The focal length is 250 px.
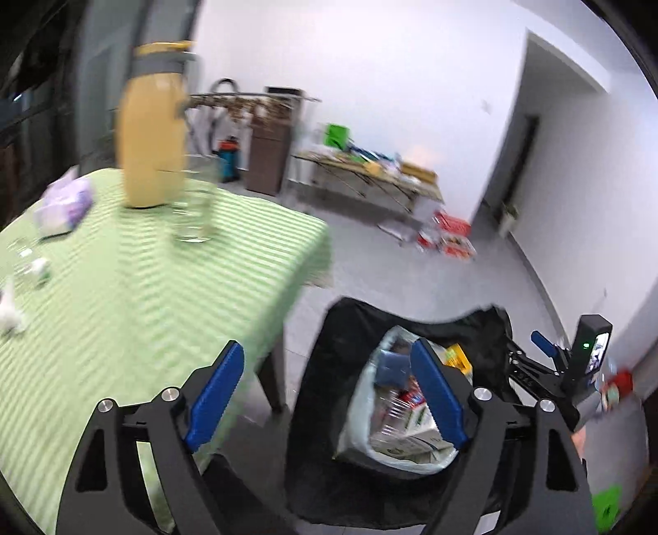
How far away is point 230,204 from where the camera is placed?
0.406 metres

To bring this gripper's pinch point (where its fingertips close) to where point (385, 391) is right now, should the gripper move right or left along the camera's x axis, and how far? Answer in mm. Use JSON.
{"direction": "right", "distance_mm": 104}

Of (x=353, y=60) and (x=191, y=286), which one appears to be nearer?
(x=191, y=286)

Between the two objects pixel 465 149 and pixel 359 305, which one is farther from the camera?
pixel 465 149

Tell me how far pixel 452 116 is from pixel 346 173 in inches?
43.54

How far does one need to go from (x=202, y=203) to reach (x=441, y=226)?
1.998m

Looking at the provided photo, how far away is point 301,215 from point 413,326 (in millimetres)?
413

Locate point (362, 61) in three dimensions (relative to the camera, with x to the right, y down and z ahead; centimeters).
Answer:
(31.0, -181.4, 153.8)

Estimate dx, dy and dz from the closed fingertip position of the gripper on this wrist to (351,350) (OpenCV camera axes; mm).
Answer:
(66, 148, 477)

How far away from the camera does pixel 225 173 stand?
2.298 m

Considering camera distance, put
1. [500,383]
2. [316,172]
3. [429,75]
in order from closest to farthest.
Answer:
[500,383] → [429,75] → [316,172]

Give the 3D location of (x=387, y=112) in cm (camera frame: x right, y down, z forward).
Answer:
(52.6, -139.1, 176.2)

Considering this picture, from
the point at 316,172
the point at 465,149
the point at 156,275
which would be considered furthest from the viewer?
the point at 316,172

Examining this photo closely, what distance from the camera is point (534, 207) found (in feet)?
7.397

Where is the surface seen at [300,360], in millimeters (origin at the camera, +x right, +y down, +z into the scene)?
(-107, 352, 1023)

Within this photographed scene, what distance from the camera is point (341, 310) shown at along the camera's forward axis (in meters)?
0.608

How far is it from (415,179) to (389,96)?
30.30 inches

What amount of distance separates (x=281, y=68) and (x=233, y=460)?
109.83 inches

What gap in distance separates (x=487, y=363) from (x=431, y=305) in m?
1.013

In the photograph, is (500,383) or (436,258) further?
(436,258)

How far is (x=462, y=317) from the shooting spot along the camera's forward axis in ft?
1.892

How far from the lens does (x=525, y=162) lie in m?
2.585

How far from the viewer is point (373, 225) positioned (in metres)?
2.095

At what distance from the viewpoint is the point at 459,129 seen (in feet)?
5.359

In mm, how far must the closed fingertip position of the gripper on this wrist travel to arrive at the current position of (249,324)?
125

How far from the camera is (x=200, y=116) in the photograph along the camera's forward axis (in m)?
2.033

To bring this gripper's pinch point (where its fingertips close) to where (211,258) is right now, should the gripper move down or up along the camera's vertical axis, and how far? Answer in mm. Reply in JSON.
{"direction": "up", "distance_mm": 58}
